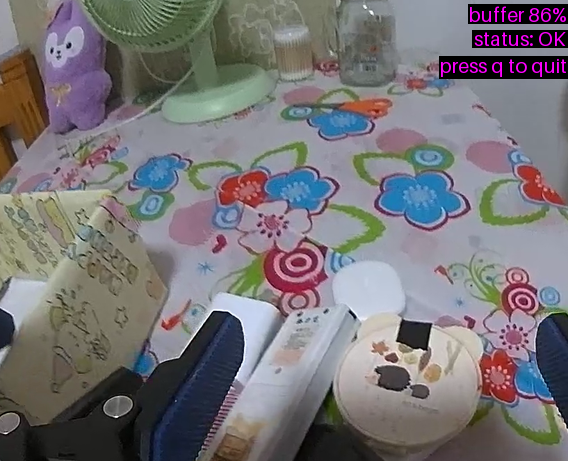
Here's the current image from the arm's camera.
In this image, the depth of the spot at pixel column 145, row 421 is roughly 3.0 inches.
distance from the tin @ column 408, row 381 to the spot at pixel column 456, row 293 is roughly 3.9 inches
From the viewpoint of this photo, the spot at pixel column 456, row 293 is 10.6 inches away.
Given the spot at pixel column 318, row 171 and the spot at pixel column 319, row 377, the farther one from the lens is the spot at pixel column 318, row 171.
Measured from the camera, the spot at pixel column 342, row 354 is 9.0 inches away.
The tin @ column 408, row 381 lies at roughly 7.7 inches from the camera.
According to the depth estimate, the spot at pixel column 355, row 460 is 7.0 inches from the camera.
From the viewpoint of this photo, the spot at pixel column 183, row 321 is 11.8 inches away.
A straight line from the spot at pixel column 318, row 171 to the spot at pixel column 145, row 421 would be 14.0 inches long.
